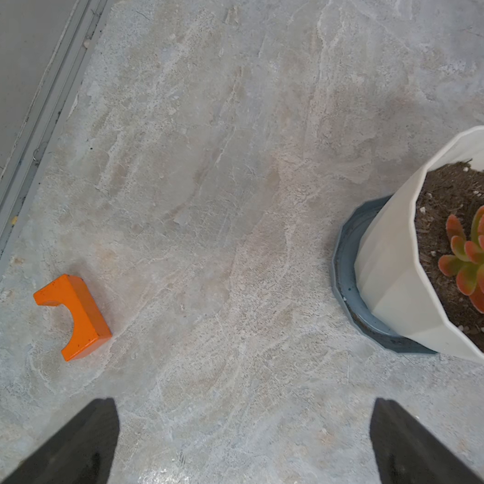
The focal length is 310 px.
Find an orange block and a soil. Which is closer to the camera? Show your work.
Orange block: pixel (65, 291), depth ≈ 25.6 cm
Soil: pixel (458, 189), depth ≈ 22.4 cm
Depths: 22.4 < 25.6
Closer to the camera: soil
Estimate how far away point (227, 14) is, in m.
0.36
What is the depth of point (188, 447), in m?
0.26
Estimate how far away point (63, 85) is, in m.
0.34
